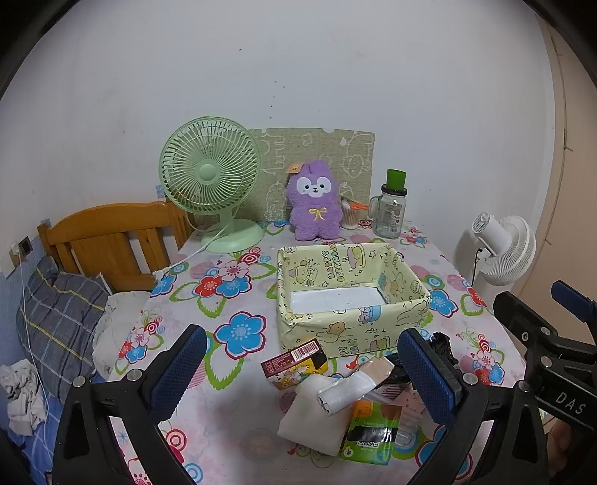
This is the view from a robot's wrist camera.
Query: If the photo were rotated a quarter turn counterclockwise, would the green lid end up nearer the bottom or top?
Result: top
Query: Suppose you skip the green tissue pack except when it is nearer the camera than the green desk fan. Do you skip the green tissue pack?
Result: no
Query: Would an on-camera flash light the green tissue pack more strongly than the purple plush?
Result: yes
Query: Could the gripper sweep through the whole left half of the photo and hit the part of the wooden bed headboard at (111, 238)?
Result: yes
